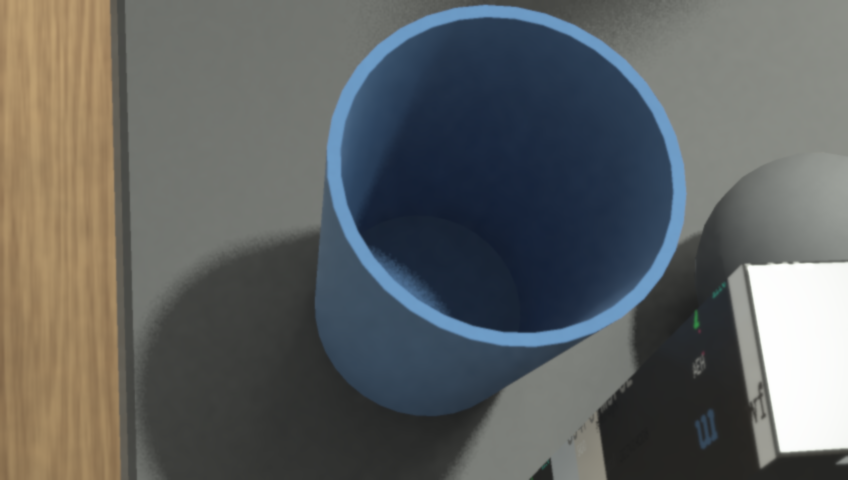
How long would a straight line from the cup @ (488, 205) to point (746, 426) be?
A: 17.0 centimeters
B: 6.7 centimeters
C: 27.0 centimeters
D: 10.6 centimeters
A
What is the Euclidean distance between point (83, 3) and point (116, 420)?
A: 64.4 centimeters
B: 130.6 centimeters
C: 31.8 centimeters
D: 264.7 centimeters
C
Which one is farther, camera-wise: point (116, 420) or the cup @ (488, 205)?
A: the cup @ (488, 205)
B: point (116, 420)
B
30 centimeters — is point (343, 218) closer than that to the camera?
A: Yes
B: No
B
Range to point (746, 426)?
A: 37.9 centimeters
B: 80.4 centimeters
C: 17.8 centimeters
A
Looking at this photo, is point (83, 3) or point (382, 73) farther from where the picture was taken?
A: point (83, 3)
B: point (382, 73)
A
